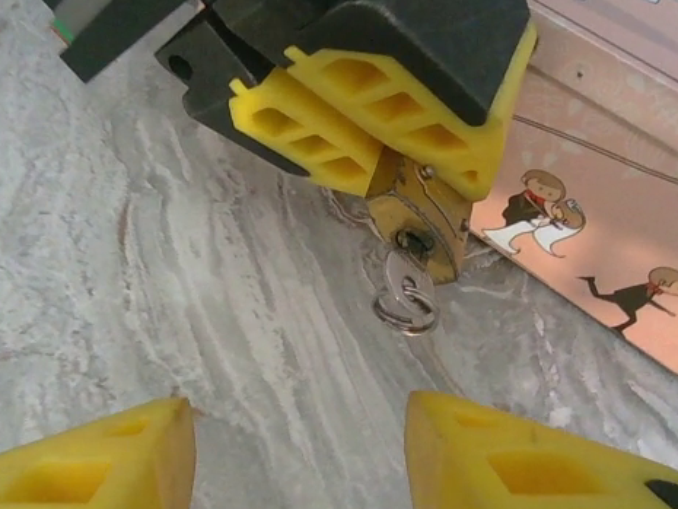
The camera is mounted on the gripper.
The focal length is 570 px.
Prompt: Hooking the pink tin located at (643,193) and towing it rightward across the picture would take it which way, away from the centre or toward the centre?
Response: Away from the centre

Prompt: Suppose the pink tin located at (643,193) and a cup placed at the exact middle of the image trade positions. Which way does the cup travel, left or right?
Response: Right

